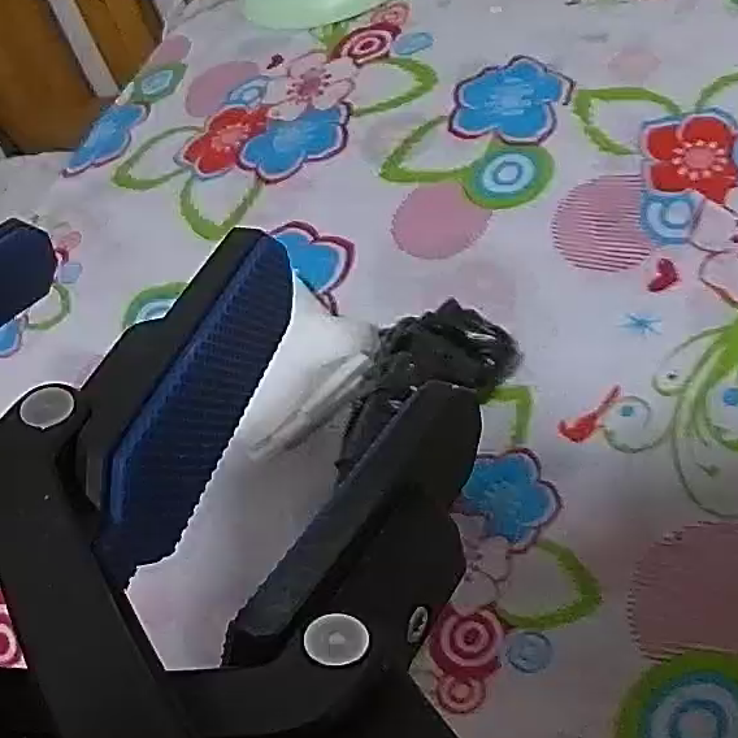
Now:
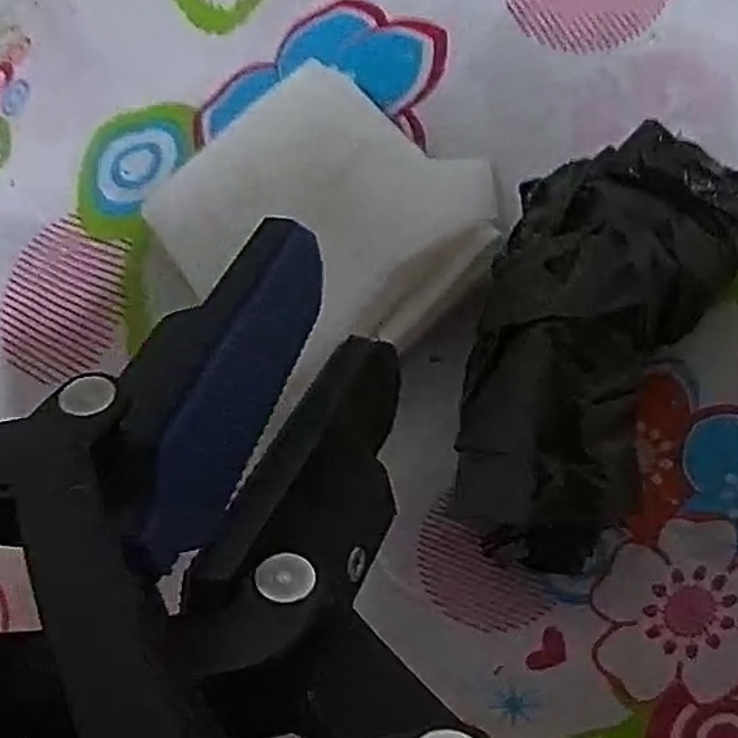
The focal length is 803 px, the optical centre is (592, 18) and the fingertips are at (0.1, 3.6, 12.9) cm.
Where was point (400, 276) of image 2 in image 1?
[313, 376]
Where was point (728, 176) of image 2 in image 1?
[493, 330]
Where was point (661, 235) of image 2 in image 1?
[443, 361]
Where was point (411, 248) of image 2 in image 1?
[320, 363]
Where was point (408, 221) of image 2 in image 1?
[321, 349]
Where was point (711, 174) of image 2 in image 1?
[482, 329]
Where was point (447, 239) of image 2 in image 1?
[339, 359]
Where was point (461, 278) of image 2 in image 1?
[342, 382]
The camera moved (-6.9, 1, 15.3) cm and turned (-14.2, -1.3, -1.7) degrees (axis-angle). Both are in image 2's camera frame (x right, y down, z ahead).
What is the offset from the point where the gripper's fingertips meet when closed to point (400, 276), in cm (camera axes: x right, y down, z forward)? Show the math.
Match in image 1: (313, 376)
Lens distortion: too large to triangulate
Depth ≈ 17.0 cm
Right of the camera ≈ -4.3 cm
Down from the camera ≈ 5.8 cm
From the fingertips = (right, down, depth) - fingertips = (-4.3, 5.8, 17.0) - (0.1, 3.6, 12.9) = (-4.4, 2.2, 4.1) cm
Would closing now pinch that exact spot? no
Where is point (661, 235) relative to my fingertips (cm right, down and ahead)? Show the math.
Match in image 1: (443, 361)
Lens distortion: too large to triangulate
Depth ≈ 16.4 cm
Right of the camera ≈ 1.5 cm
Down from the camera ≈ 4.6 cm
From the fingertips = (right, down, depth) - fingertips = (1.5, 4.6, 16.4) - (0.1, 3.6, 12.9) = (1.4, 1.0, 3.5) cm
Would closing now pinch that exact spot? no
